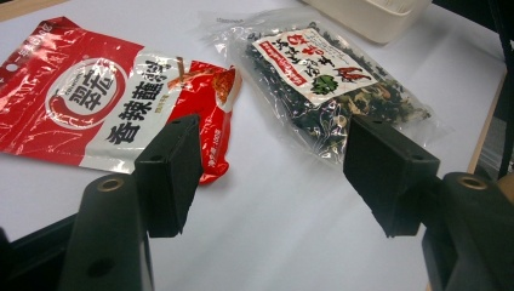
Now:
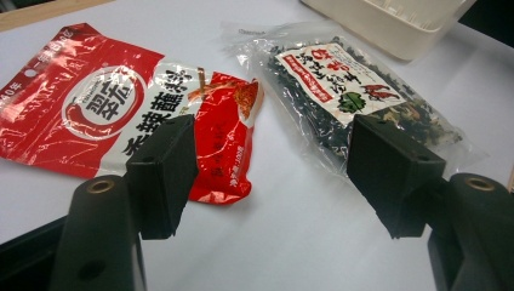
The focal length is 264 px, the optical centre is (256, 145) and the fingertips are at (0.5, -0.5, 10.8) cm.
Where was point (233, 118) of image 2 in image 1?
[211, 103]
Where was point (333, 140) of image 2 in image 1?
[307, 120]
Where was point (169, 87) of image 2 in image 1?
[149, 77]
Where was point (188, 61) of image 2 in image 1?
[167, 51]
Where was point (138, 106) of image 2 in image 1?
[120, 95]
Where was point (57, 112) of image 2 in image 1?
[41, 104]
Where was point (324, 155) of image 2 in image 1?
[298, 136]
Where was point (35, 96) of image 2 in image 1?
[18, 89]
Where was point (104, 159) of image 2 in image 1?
[89, 147]
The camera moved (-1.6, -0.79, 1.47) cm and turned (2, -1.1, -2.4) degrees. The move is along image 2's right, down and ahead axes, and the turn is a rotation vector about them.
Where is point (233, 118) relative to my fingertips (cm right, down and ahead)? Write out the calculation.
Match in image 1: (211, 103)
Lens distortion: small
Corrected for the turn = (211, 103) rotated by (-2, 1.1, 2.4) degrees = (218, 111)
Shift in x = 218 - 233 = -15 px
Pixels from centre = 218 - 256 = -38 px
Depth = (focal length * move right - pixels from centre * move ahead) / shift = (264 * (-1.6) - (-38) * 1.47) / (-15) = (-422.4 - (-55.86)) / (-15) = -366.54 / (-15) = 24.4 cm
Right of the camera = (x - centre x) * depth / focal length = (233 - 256) * 24.4 / 264 = -2.1 cm
Down from the camera = (y - centre y) * depth / focal length = (118 - 145) * 24.4 / 264 = -2.5 cm
Offset = (right, down, depth) - fingertips = (-2.1, -2.5, 24.4) - (0.5, -0.5, 10.8) = (-2.6, -2.0, 13.6) cm
Between the fingers? no
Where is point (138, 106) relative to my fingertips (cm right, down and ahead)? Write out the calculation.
Match in image 1: (120, 95)
Lens distortion: small
Corrected for the turn = (120, 95) rotated by (-2, 1.1, 2.4) degrees = (129, 99)
Shift in x = 129 - 138 = -9 px, too small to triangulate
Depth by eye ~ 24.8 cm
Right of the camera = (x - centre x) * depth / focal length = (138 - 256) * 24.8 / 264 = -11.1 cm
Down from the camera = (y - centre y) * depth / focal length = (106 - 145) * 24.8 / 264 = -3.7 cm
Offset = (right, down, depth) - fingertips = (-11.1, -3.7, 24.8) - (0.5, -0.5, 10.8) = (-11.6, -3.2, 14.0) cm
Between the fingers? no
